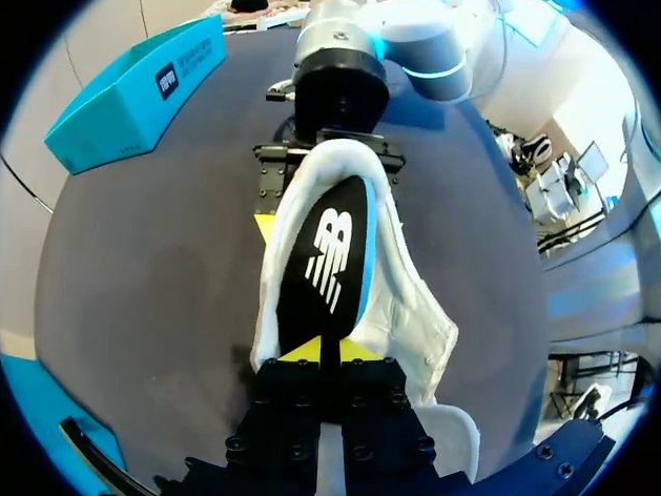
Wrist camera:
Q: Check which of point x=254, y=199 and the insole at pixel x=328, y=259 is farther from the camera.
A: point x=254, y=199
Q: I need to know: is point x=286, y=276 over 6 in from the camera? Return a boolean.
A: false
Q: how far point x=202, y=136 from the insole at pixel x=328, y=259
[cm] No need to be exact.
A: 28 cm
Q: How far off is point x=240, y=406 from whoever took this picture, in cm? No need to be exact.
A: 15 cm
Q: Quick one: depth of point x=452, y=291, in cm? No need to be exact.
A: 22 cm
